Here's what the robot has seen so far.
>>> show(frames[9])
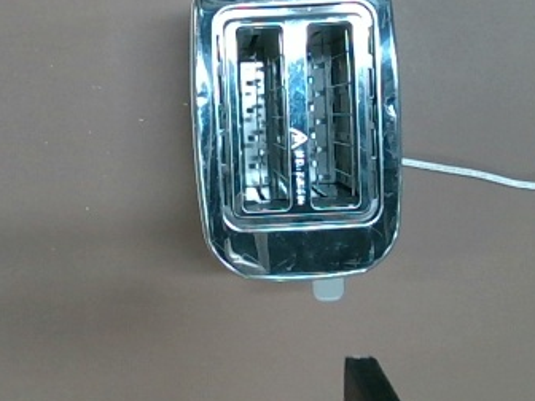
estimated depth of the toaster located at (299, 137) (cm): 46.7
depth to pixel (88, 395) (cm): 66.4
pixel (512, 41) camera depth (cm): 64.8
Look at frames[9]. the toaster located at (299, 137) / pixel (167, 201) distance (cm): 22.3
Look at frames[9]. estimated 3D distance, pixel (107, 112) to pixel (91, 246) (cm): 14.2
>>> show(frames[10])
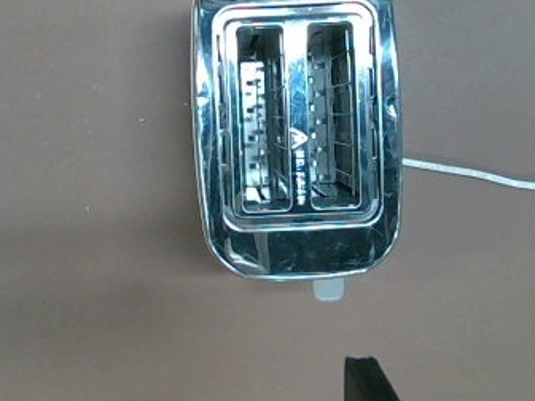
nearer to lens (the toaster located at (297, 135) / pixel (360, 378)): pixel (360, 378)
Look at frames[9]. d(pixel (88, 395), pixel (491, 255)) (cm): 45.2
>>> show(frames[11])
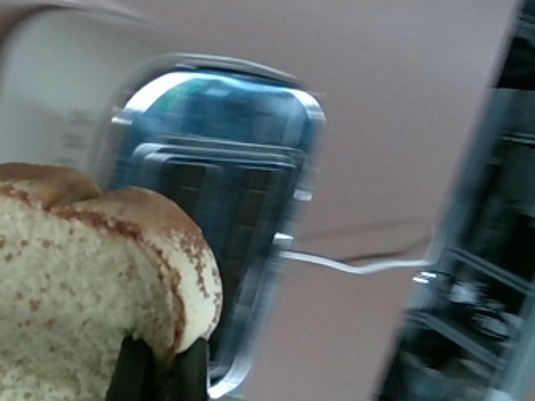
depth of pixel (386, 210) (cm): 81.0
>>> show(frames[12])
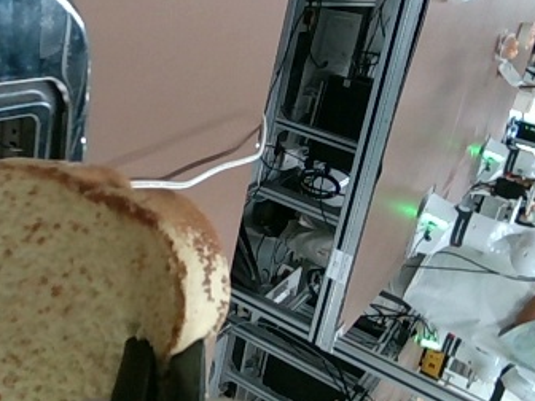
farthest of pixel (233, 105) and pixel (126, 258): pixel (233, 105)
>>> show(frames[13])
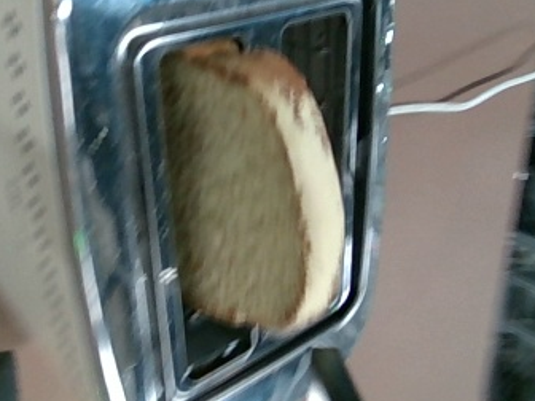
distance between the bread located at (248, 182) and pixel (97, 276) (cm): 5.8
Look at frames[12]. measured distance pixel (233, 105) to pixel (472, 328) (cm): 171.3
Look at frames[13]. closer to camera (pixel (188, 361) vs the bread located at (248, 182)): bread located at (248, 182)
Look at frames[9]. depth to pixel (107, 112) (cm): 62.5
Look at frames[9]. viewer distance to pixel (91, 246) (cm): 64.3
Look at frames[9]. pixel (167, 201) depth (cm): 64.3
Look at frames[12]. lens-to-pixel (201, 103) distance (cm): 66.3
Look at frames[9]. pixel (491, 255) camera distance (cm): 67.7
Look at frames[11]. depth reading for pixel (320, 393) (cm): 88.2
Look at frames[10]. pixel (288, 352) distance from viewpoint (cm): 67.6
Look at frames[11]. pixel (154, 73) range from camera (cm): 29.1
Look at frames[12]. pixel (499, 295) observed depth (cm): 210.3
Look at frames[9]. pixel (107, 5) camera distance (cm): 61.0
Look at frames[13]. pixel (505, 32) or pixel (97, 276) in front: pixel (97, 276)
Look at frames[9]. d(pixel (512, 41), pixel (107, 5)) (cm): 41.9
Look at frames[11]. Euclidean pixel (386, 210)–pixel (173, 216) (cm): 67.5
